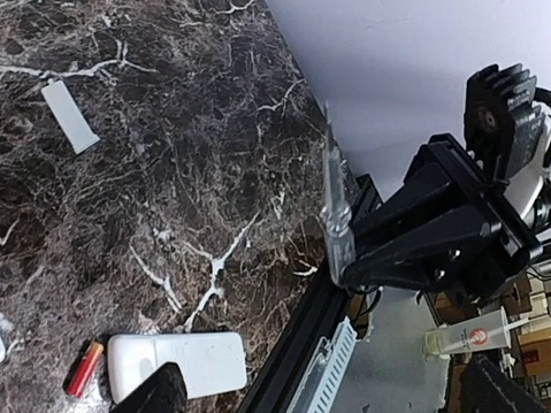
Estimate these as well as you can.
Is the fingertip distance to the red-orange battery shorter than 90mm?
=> no
